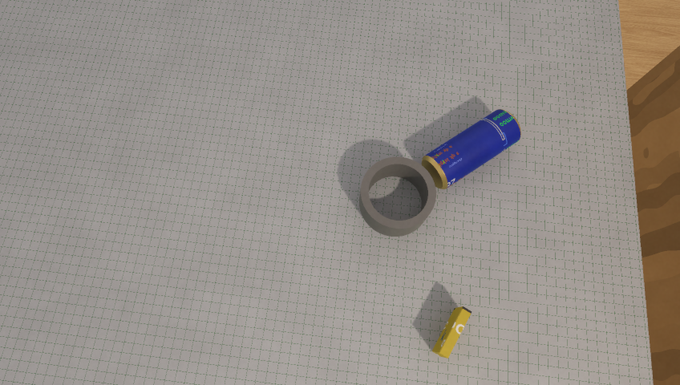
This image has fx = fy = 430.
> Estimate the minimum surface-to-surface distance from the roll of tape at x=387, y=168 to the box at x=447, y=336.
11.0 cm
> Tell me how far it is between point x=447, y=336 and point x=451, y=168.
20.7 cm
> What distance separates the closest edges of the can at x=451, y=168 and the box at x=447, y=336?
15.3 cm
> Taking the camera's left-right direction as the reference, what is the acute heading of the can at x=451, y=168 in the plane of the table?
33°
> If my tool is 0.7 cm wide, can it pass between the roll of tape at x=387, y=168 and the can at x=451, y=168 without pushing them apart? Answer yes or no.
Yes
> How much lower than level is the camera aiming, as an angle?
72°
